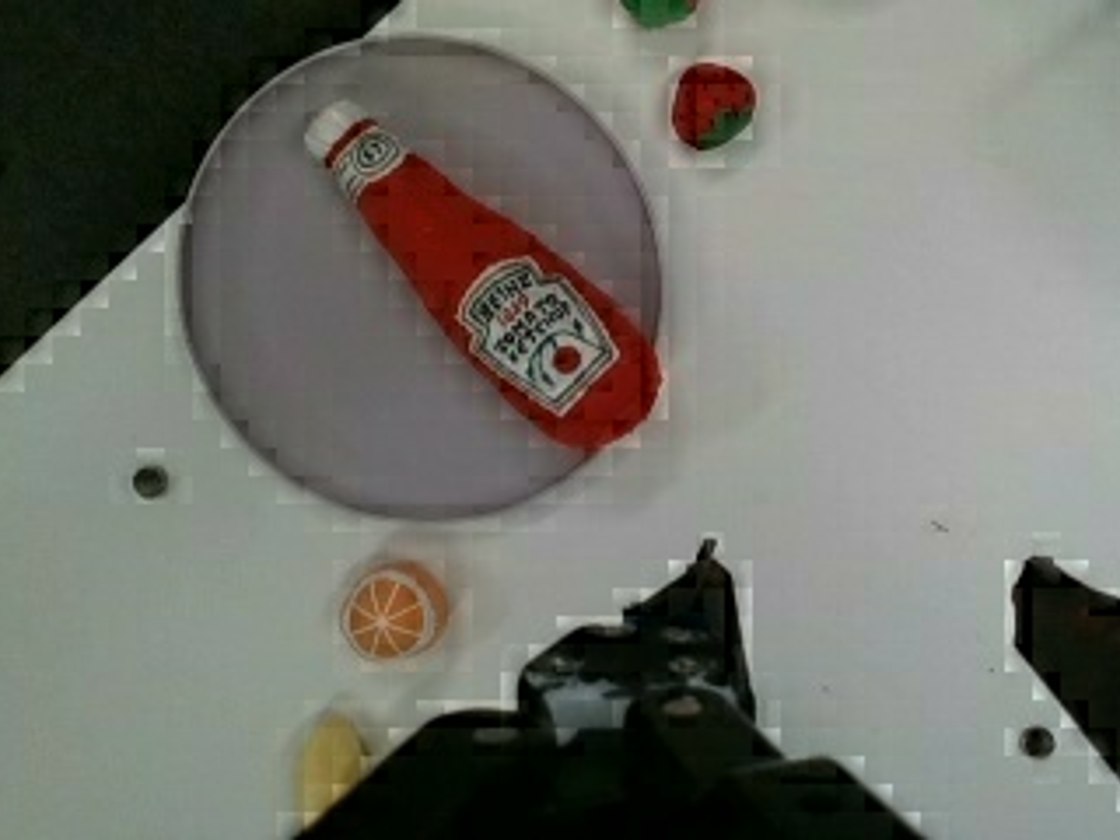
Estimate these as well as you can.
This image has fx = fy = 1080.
The true width of the ketchup seen at (491,302) is 5.6 cm.
Looking through the camera, the pale grey-lilac plate seen at (299,393) is about 53.8 cm away.
The real-world length of the ketchup seen at (491,302) comes to approximately 21.1 cm.
